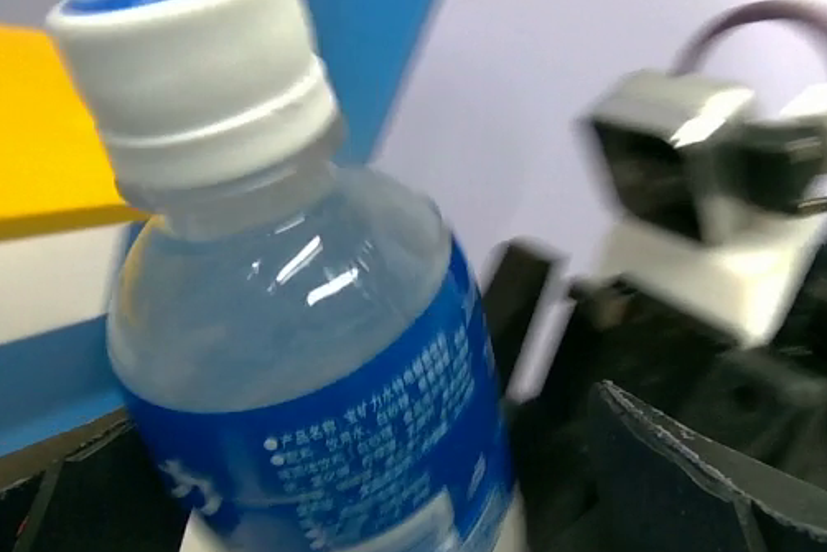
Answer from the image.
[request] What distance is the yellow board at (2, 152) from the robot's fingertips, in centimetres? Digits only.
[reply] 24.0
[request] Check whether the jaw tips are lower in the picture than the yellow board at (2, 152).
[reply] yes
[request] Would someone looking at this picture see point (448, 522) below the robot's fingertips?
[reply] yes
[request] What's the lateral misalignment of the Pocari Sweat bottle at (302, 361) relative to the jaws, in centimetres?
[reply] left: 1.3
